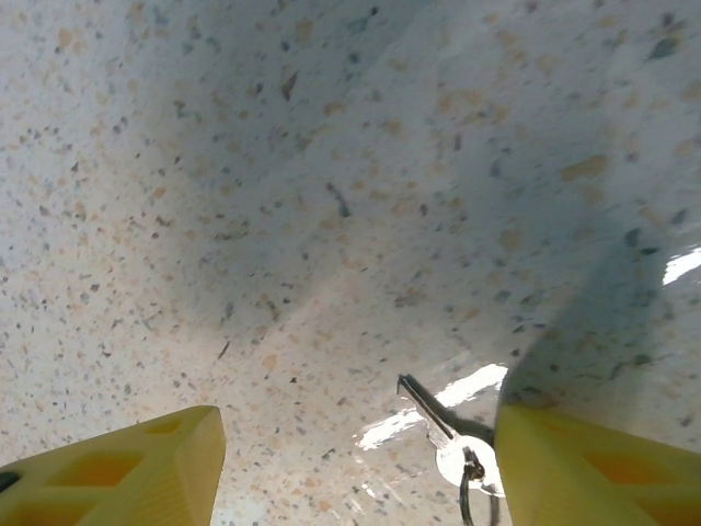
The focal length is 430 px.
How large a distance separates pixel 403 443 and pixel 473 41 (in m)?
0.09

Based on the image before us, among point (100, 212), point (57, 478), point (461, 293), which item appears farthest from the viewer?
point (100, 212)

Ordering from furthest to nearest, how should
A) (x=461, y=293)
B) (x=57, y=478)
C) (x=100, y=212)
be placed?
(x=100, y=212), (x=461, y=293), (x=57, y=478)

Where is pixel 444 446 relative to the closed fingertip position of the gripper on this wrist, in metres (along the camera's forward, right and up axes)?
(0.008, 0.020, -0.008)

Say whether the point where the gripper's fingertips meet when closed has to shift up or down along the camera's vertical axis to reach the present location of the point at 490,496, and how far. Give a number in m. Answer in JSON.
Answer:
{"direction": "down", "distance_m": 0.021}

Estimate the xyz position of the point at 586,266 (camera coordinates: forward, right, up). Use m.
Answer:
(0.078, 0.043, 0.000)

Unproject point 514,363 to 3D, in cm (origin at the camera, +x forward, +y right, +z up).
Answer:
(8.8, 3.4, -2.0)

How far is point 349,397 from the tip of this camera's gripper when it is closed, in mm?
13

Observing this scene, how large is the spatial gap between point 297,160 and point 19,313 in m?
0.11

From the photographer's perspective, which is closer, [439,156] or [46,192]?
[439,156]

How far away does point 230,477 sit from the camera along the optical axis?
0.13 metres

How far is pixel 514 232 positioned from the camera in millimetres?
80

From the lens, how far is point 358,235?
9.0 centimetres

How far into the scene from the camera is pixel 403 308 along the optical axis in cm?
9.2

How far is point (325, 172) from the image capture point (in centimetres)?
8.7

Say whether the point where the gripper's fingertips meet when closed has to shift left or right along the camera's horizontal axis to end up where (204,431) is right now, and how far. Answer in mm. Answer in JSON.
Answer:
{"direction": "left", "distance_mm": 30}

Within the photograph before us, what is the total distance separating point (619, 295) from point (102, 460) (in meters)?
0.10

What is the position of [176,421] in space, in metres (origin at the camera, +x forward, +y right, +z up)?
(0.083, -0.034, -0.030)

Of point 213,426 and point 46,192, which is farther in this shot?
point 46,192

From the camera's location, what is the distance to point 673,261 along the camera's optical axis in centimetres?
7.3

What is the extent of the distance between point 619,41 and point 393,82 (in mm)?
36

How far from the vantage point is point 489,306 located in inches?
3.39

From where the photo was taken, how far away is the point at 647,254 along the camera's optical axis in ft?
0.24

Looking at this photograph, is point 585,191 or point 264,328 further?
point 264,328

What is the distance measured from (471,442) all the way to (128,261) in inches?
3.85

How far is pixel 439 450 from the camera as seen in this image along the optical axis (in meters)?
0.10

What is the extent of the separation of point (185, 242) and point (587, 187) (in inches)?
3.46
